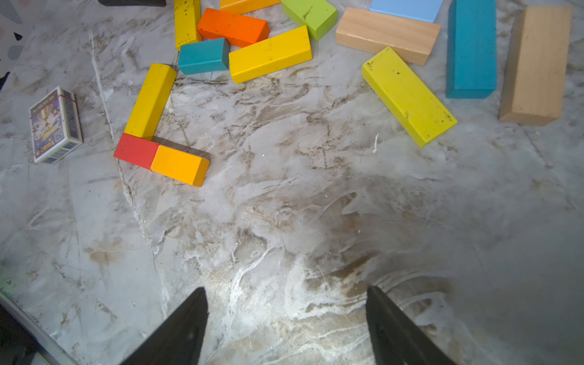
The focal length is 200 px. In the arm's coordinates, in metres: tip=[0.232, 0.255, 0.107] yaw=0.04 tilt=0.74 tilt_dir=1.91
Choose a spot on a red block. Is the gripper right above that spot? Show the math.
Red block: pixel (137, 150)
Where the gripper would land: (316, 268)
Error right in the image ≈ -0.202 m
Error up in the image ≈ 0.114 m
Image right, in the arm's axes = (cos(yaw), sin(yaw)) = (cos(0.04), sin(0.04)) = (0.999, 0.040)
Image up, in the arm's axes = (-sin(yaw), cos(yaw)) = (-0.040, 0.999)
Move = error right × image right + error up × image up = -0.202 × (0.999, 0.040) + 0.114 × (-0.040, 0.999) = (-0.206, 0.106) m
Goal = tip + move = (0.232, 0.255) + (-0.206, 0.106) = (0.026, 0.361) m
Distance to move = √((-0.206)² + 0.106²) = 0.232 m
Lined up (within 0.02 m)? 0.232 ≥ 0.02, so no
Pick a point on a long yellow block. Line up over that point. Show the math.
Long yellow block: pixel (424, 117)
Where the gripper would land: (316, 268)
Error right in the image ≈ 0.096 m
Error up in the image ≈ 0.116 m
Image right, in the arm's axes = (cos(yaw), sin(yaw)) = (cos(0.04), sin(0.04)) = (0.999, 0.040)
Image up, in the arm's axes = (-sin(yaw), cos(yaw)) = (-0.040, 0.999)
Move = error right × image right + error up × image up = 0.096 × (0.999, 0.040) + 0.116 × (-0.040, 0.999) = (0.091, 0.120) m
Goal = tip + move = (0.232, 0.255) + (0.091, 0.120) = (0.323, 0.375) m
Distance to move = √(0.091² + 0.120²) = 0.151 m
Lined up before moving (within 0.02 m)? 0.151 ≥ 0.02, so no
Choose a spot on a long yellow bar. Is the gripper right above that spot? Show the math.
Long yellow bar: pixel (284, 50)
Where the gripper would land: (316, 268)
Error right in the image ≈ -0.024 m
Error up in the image ≈ 0.202 m
Image right, in the arm's axes = (cos(yaw), sin(yaw)) = (cos(0.04), sin(0.04)) = (0.999, 0.040)
Image up, in the arm's axes = (-sin(yaw), cos(yaw)) = (-0.040, 0.999)
Move = error right × image right + error up × image up = -0.024 × (0.999, 0.040) + 0.202 × (-0.040, 0.999) = (-0.032, 0.201) m
Goal = tip + move = (0.232, 0.255) + (-0.032, 0.201) = (0.200, 0.456) m
Distance to move = √((-0.032)² + 0.201²) = 0.204 m
Lined up (within 0.02 m)? 0.204 ≥ 0.02, so no
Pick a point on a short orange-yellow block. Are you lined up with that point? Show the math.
Short orange-yellow block: pixel (179, 165)
Where the gripper would land: (316, 268)
Error right in the image ≈ -0.140 m
Error up in the image ≈ 0.094 m
Image right, in the arm's axes = (cos(yaw), sin(yaw)) = (cos(0.04), sin(0.04)) = (0.999, 0.040)
Image up, in the arm's axes = (-sin(yaw), cos(yaw)) = (-0.040, 0.999)
Move = error right × image right + error up × image up = -0.140 × (0.999, 0.040) + 0.094 × (-0.040, 0.999) = (-0.144, 0.088) m
Goal = tip + move = (0.232, 0.255) + (-0.144, 0.088) = (0.088, 0.343) m
Distance to move = √((-0.144)² + 0.088²) = 0.169 m
Lined up (within 0.02 m)? 0.169 ≥ 0.02, so no
